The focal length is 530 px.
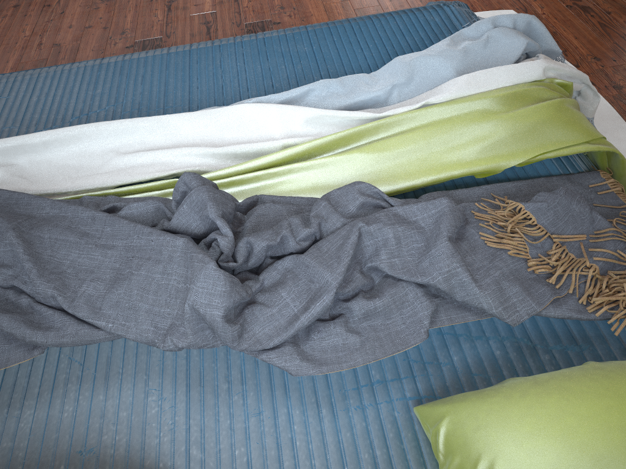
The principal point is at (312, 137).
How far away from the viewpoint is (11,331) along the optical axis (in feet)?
3.20

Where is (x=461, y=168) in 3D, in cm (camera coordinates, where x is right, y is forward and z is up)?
(35, 126, -7)

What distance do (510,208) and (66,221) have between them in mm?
961

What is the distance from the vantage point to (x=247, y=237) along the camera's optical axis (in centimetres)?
104

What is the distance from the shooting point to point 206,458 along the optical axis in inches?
36.3

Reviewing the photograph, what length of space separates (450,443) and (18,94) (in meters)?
1.66

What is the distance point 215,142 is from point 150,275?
517mm

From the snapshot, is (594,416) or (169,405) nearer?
(594,416)

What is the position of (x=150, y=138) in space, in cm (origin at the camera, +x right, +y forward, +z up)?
(-45, 149, 0)

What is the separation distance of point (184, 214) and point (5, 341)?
0.40m

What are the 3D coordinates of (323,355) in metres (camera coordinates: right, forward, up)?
(0.02, 0.95, -0.39)

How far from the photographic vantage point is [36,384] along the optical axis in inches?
41.1

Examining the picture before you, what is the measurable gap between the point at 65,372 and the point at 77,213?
324 mm

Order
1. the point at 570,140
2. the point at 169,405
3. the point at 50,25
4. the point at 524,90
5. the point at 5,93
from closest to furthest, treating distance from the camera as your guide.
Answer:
the point at 169,405
the point at 570,140
the point at 524,90
the point at 5,93
the point at 50,25

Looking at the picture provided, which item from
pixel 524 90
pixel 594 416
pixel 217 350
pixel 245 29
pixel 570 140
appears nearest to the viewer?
pixel 594 416

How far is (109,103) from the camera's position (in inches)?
67.0

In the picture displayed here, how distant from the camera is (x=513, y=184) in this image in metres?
1.28

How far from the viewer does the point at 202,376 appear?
1.03 meters

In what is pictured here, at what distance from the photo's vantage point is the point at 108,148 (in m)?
1.48

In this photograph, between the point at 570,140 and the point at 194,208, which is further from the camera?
the point at 570,140

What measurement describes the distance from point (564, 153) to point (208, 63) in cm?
114

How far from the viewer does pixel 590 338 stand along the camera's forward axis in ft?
3.35

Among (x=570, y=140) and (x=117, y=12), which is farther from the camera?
(x=117, y=12)
